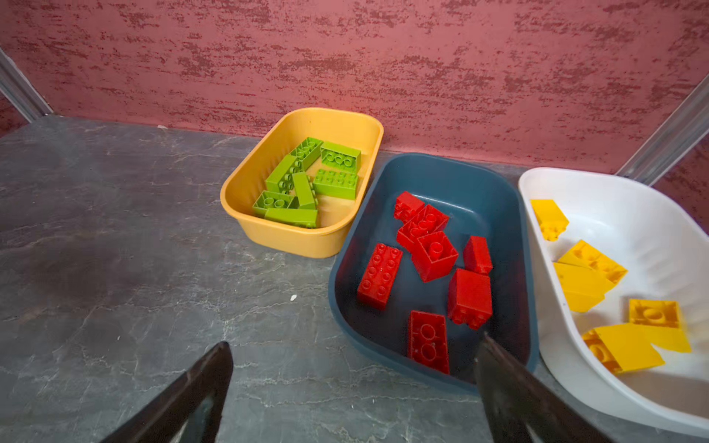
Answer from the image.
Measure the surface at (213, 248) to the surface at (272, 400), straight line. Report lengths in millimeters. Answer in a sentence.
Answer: The estimated distance from the surface at (272, 400) to the surface at (213, 248) is 184 mm.
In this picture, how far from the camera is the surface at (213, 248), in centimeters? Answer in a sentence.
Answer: Along the camera's viewing axis, the surface at (213, 248) is 31.6 cm out.
